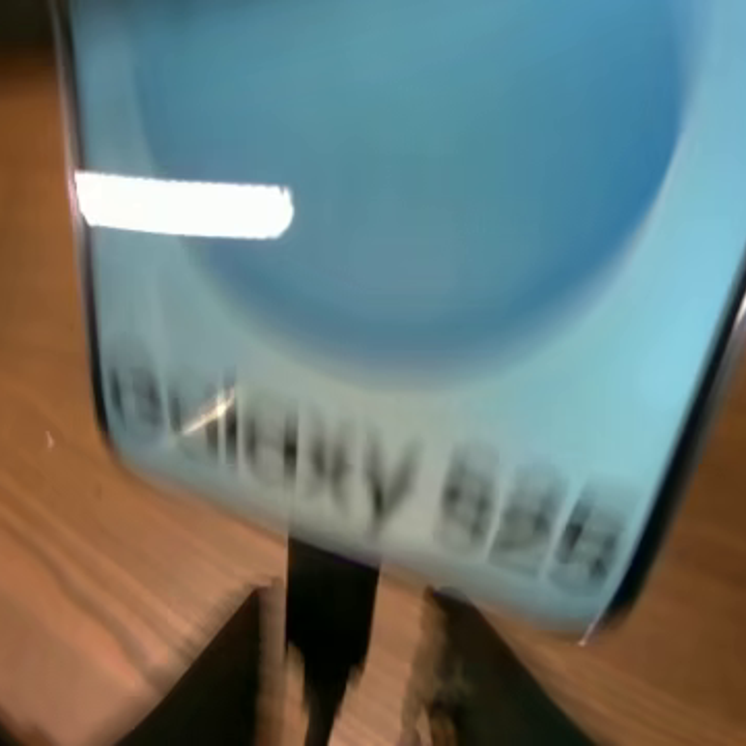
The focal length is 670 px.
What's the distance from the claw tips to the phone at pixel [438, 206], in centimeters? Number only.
6.0
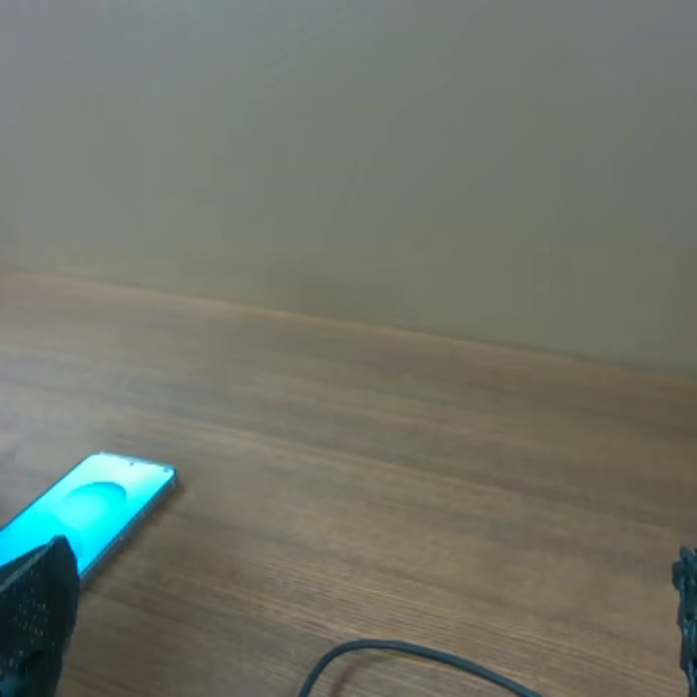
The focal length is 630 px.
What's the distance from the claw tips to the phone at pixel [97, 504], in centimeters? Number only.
33.8
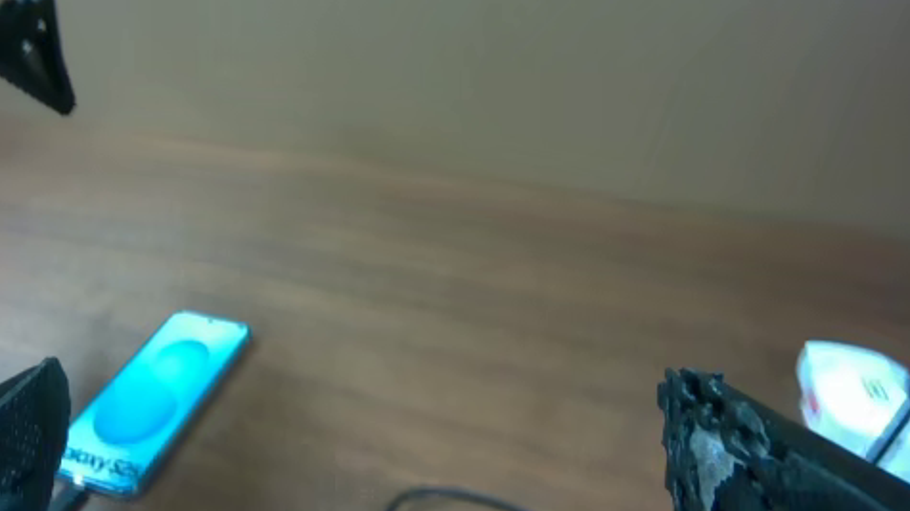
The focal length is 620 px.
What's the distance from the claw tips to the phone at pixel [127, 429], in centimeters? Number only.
34.4
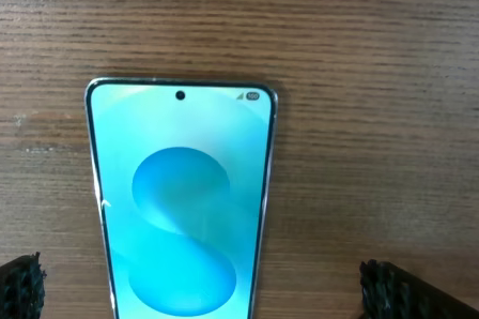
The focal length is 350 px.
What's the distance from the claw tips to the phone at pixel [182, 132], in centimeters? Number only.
5.7
